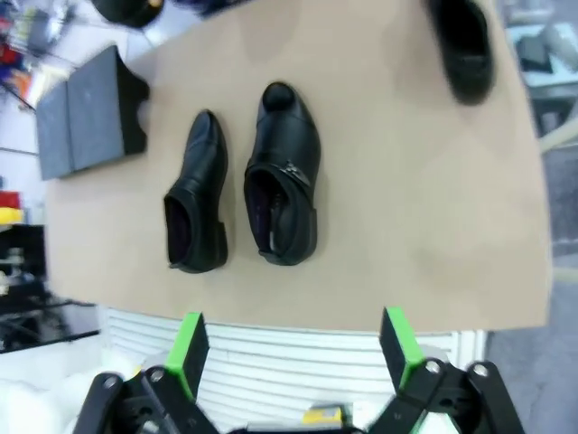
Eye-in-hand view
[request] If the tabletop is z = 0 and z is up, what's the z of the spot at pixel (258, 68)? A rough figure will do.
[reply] Its height is 0 cm.
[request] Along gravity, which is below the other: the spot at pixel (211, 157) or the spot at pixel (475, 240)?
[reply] The spot at pixel (475, 240) is lower.
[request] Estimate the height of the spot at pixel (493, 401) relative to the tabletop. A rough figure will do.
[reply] Its height is 35 cm.
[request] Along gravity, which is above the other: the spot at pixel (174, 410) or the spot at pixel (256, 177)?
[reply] The spot at pixel (174, 410) is higher.
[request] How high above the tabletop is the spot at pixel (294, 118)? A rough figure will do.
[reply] It's 4 cm up.
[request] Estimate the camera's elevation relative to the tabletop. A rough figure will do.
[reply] The camera is at 45 cm.
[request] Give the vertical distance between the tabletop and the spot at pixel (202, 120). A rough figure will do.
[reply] Its height is 3 cm.
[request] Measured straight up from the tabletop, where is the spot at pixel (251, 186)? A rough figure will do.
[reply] Its height is 9 cm.
